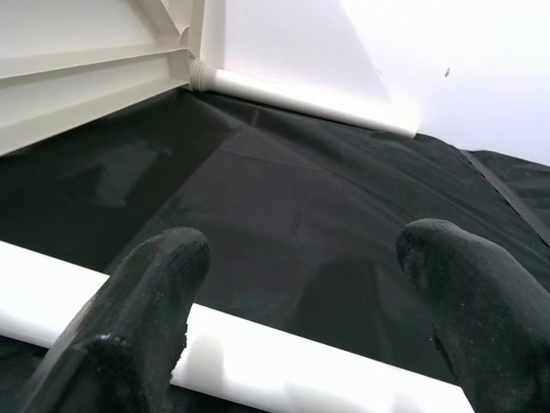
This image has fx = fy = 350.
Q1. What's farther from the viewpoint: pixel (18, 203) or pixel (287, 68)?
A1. pixel (287, 68)

